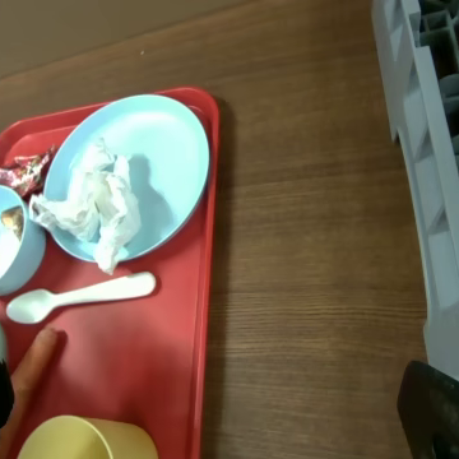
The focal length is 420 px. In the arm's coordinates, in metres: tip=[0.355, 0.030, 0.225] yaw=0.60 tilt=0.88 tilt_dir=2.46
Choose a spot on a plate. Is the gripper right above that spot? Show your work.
Plate: pixel (149, 129)
Where the gripper would land: (307, 396)
Gap right in the picture ≈ -0.138 m
Gap up in the picture ≈ 0.262 m
Picture right, in the arm's axes = (cos(yaw), sin(yaw)) = (cos(0.60), sin(0.60)) = (0.825, 0.565)
Picture up, in the arm's axes = (-sin(yaw), cos(yaw)) = (-0.565, 0.825)
Move = gap right · picture right + gap up · picture up = -0.138 · (0.825, 0.565) + 0.262 · (-0.565, 0.825) = (-0.262, 0.138) m
Goal = tip + move = (0.355, 0.030) + (-0.262, 0.138) = (0.093, 0.168) m
Length of the move = √((-0.262)² + 0.138²) = 0.296 m
Lined up (within 0.02 m)? 0.296 ≥ 0.02, so no
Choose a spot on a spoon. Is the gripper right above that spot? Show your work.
Spoon: pixel (33, 305)
Where the gripper would land: (307, 396)
Gap right in the picture ≈ -0.251 m
Gap up in the picture ≈ 0.081 m
Picture right, in the arm's axes = (cos(yaw), sin(yaw)) = (cos(0.60), sin(0.60)) = (0.825, 0.565)
Picture up, in the arm's axes = (-sin(yaw), cos(yaw)) = (-0.565, 0.825)
Move = gap right · picture right + gap up · picture up = -0.251 · (0.825, 0.565) + 0.081 · (-0.565, 0.825) = (-0.253, -0.075) m
Goal = tip + move = (0.355, 0.030) + (-0.253, -0.075) = (0.102, -0.045) m
Length of the move = √((-0.253)² + (-0.075)²) = 0.264 m
Lined up (within 0.02 m)? 0.264 ≥ 0.02, so no
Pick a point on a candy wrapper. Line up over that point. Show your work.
Candy wrapper: pixel (22, 174)
Where the gripper would land: (307, 396)
Gap right in the picture ≈ -0.297 m
Gap up in the picture ≈ 0.236 m
Picture right, in the arm's axes = (cos(yaw), sin(yaw)) = (cos(0.60), sin(0.60)) = (0.825, 0.565)
Picture up, in the arm's axes = (-sin(yaw), cos(yaw)) = (-0.565, 0.825)
Move = gap right · picture right + gap up · picture up = -0.297 · (0.825, 0.565) + 0.236 · (-0.565, 0.825) = (-0.378, 0.027) m
Goal = tip + move = (0.355, 0.030) + (-0.378, 0.027) = (-0.023, 0.057) m
Length of the move = √((-0.378)² + 0.027²) = 0.379 m
Lined up before moving (within 0.02 m)? 0.379 ≥ 0.02, so no
